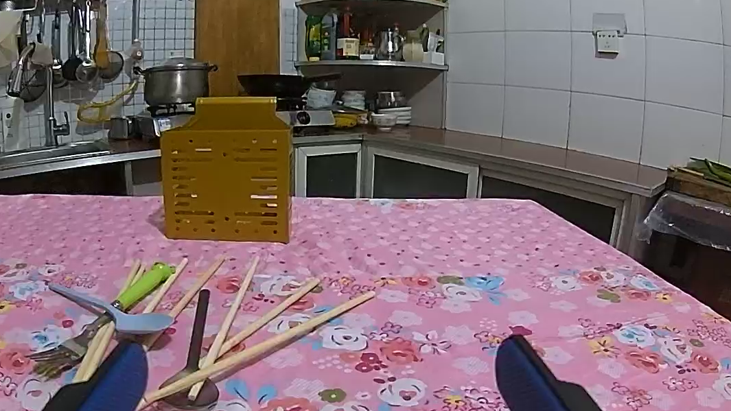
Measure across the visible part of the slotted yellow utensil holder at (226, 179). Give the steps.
Real span ≈ 15.6 cm
Edge pixels: (160, 170), (292, 170)
Apparent span = 292 - 160 = 132 px
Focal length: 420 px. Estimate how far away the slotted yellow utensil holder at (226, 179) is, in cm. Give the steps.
Depth = focal length · real span / apparent span = 420 · 15.6 / 132 = 49.6 cm
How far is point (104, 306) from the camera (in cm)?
29.8
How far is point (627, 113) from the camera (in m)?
1.252
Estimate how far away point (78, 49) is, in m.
1.385
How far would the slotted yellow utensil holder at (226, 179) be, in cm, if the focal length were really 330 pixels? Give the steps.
Depth = focal length · real span / apparent span = 330 · 15.6 / 132 = 39.0 cm
